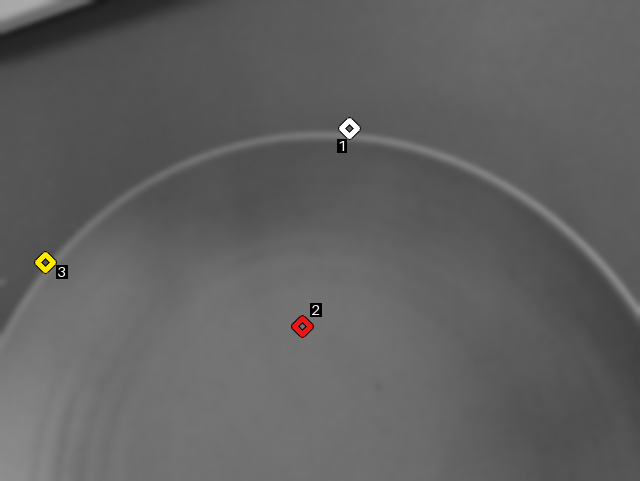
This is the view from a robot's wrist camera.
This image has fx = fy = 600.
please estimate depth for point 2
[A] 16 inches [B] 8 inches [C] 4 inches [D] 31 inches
[B] 8 inches
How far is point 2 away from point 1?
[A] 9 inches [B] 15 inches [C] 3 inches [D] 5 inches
[C] 3 inches
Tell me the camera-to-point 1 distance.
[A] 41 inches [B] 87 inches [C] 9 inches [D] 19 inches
[C] 9 inches
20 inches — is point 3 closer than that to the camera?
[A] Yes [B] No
[A] Yes
